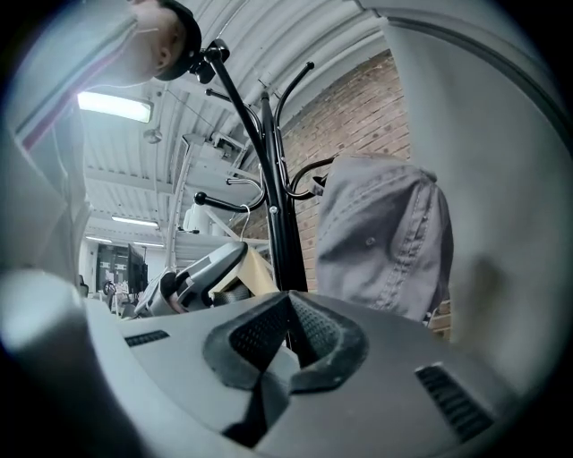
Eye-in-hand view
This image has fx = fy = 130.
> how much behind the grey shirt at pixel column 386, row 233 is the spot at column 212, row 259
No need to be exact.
7 cm
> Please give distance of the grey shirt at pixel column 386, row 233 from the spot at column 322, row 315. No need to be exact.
7 cm
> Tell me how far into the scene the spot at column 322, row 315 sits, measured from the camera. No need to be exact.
7 cm
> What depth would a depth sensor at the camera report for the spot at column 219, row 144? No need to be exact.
130 cm
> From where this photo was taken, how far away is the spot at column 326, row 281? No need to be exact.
10 cm
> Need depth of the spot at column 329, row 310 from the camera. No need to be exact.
7 cm
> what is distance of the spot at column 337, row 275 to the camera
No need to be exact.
10 cm
